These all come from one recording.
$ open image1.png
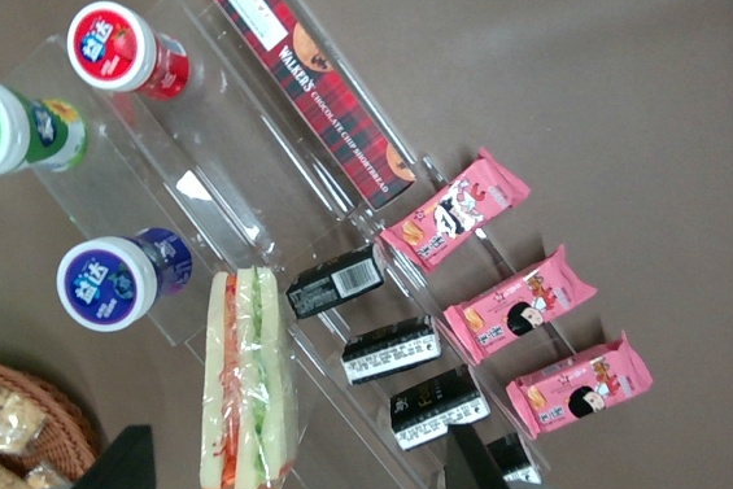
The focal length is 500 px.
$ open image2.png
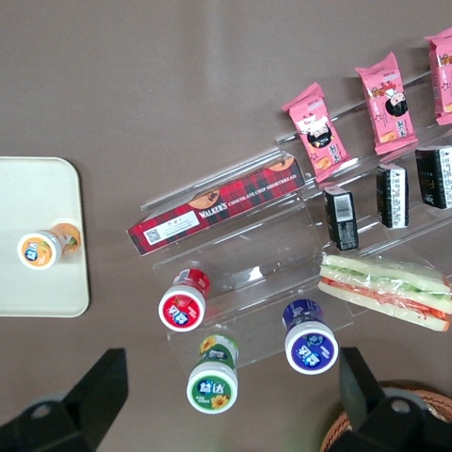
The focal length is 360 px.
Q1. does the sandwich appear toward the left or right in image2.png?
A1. Right.

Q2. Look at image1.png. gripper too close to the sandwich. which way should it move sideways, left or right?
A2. Right.

